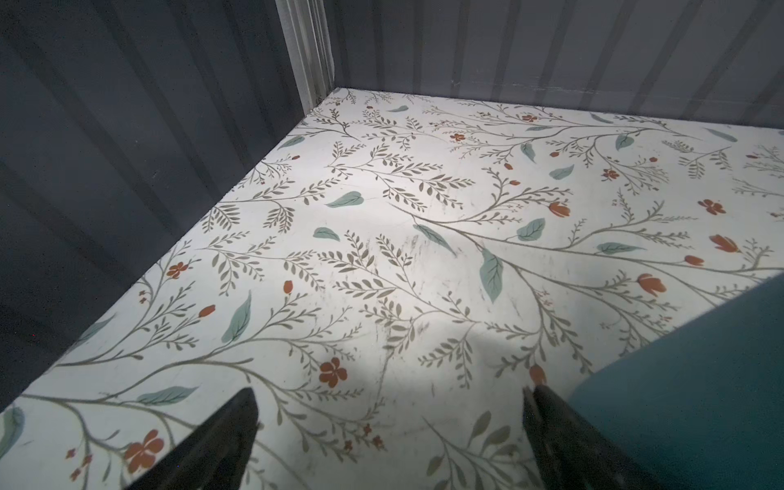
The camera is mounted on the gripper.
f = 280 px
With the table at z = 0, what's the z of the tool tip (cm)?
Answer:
4.8
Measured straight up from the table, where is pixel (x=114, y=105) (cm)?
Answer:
6.9
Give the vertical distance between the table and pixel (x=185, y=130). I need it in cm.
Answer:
3.0
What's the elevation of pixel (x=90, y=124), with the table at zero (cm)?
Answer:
6.6
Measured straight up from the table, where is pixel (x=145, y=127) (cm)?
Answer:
4.8
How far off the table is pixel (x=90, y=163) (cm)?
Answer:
4.6
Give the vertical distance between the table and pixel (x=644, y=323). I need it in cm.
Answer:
0.0
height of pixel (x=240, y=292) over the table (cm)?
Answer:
0.0
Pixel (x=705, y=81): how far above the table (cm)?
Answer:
2.2
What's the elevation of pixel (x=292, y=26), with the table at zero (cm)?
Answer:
6.4
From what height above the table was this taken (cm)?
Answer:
15.2
